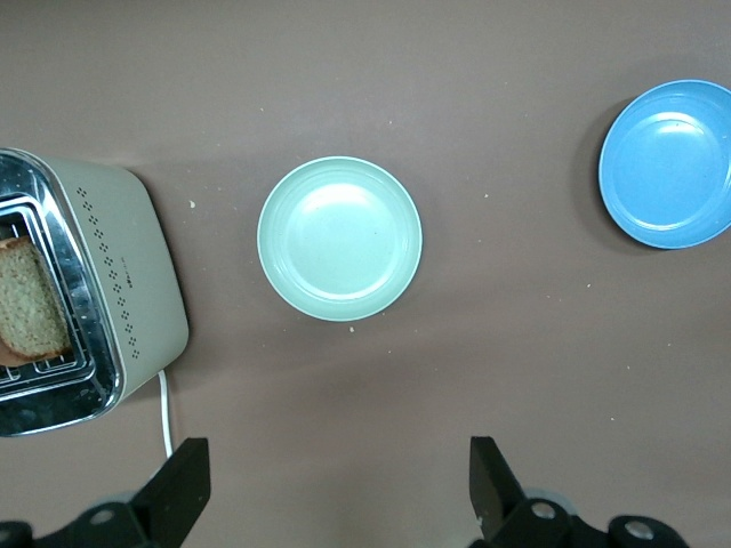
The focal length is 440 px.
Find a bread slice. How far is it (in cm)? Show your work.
Position in the image: (34, 331)
Edge pixels: (35, 248), (35, 361)
Size in pixels = 361 − 248 = 113 px
Actual size ≈ 9.7 cm
Distance = focal length × actual size / size in pixels = 440 × 9.7 / 113 = 37.8 cm
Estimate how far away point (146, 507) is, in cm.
11.3
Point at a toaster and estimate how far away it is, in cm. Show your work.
Position in the image: (87, 216)
Edge pixels: (94, 164), (94, 417)
Size in pixels = 417 − 164 = 253 px
Actual size ≈ 24.8 cm
Distance = focal length × actual size / size in pixels = 440 × 24.8 / 253 = 43.1 cm
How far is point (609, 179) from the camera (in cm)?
53.6
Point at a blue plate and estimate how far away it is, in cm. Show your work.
Position in the image: (666, 153)
Edge pixels: (665, 83), (665, 248)
Size in pixels = 248 − 83 = 165 px
Actual size ≈ 19.4 cm
Distance = focal length × actual size / size in pixels = 440 × 19.4 / 165 = 51.7 cm
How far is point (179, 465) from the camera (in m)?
0.129
